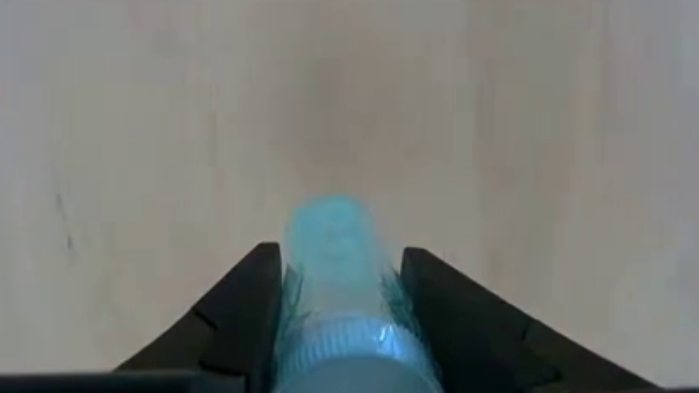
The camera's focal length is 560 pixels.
Tell me the distance from the viewpoint to the spot at (349, 19). (Unit: centimetres) Round it. Just the number.
19

Is it the spot at (488, 242) or the small green bottle seen at (337, 328) that's closer to the camera?
small green bottle seen at (337, 328)

What distance separates the spot at (569, 211) from the camera? (Unit: centimetres) Round it. Just the number.
21

How far back from the lens is the spot at (115, 198)? (Unit: centimetres) Round it. Just the number.
21

What depth would a depth sensor at the camera report for the spot at (371, 60)? (Unit: centimetres) Round it. Just the number.
20

I want to know how far the spot at (42, 151) is from the camera. (Unit: centimetres) Round it. Just the number.
21

Can you tell how far the spot at (461, 299) is from the camera? (Unit: centimetres) Round it. Just the number.
8

